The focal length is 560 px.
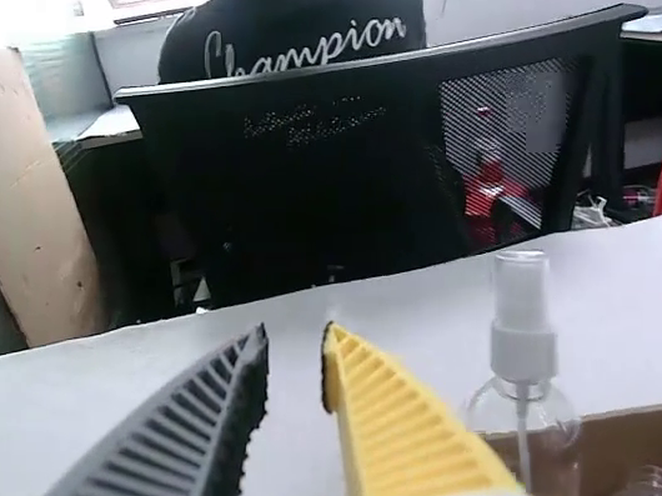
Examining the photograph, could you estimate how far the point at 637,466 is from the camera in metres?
0.27

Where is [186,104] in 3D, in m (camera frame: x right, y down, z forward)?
(-0.137, -0.136, 0.525)

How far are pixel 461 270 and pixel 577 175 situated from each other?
215 mm

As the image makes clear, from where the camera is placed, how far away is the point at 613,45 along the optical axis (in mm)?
516

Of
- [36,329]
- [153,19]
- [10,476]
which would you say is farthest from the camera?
[153,19]

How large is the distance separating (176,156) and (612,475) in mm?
453

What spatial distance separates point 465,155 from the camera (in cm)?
60.0

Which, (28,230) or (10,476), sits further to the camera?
(28,230)

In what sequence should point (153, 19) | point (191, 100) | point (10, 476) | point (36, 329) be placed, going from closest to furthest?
point (10, 476)
point (191, 100)
point (36, 329)
point (153, 19)

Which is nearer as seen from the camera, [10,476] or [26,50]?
[10,476]

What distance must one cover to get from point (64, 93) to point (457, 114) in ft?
3.82

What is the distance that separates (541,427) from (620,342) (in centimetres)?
19.4

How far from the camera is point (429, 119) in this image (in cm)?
56.9

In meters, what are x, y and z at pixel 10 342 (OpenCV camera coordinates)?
(-0.546, 0.162, 0.947)

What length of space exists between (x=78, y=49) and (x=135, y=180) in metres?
0.39

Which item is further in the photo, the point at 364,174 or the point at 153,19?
the point at 153,19

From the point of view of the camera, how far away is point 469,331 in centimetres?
40.2

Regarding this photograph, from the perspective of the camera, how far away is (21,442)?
371 mm

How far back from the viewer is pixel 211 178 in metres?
0.58

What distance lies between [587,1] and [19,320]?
1.92 metres

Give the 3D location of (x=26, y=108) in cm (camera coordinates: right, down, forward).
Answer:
(-60.6, -27.9, 109.7)

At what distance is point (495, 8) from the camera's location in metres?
1.86

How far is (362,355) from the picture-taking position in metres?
0.12
